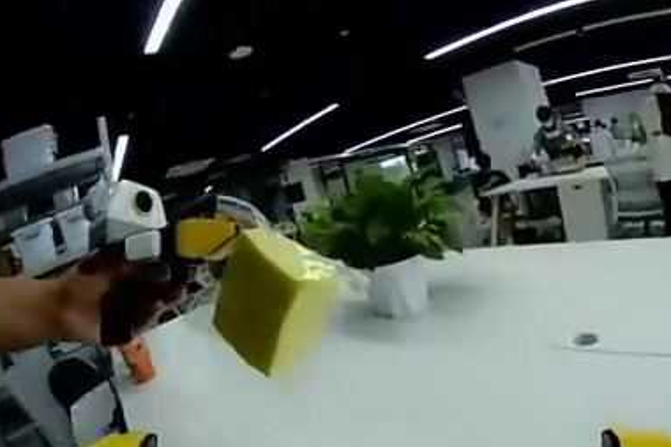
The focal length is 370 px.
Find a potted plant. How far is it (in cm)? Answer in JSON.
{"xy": [387, 227], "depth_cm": 77.2}
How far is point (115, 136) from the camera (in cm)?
332.5
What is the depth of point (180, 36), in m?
2.313
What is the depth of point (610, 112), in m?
4.937
